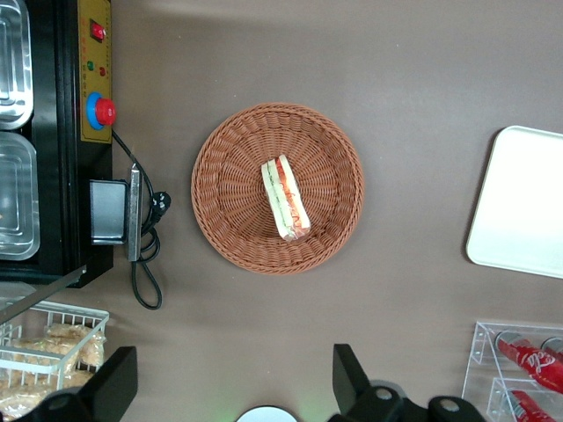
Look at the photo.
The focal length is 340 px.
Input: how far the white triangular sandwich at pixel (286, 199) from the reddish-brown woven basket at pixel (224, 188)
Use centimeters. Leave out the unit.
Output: 13.6
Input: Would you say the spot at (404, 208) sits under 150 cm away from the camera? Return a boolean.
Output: True
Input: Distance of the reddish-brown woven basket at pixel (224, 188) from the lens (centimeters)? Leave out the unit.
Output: 61.8
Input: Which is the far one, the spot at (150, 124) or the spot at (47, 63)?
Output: spot at (150, 124)
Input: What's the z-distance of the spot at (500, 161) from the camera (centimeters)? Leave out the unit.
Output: 63.1
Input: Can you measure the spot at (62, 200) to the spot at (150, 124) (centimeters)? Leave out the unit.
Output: 19.9
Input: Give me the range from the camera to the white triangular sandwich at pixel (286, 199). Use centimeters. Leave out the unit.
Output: 54.2
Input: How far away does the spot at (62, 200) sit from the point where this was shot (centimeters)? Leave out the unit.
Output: 49.7
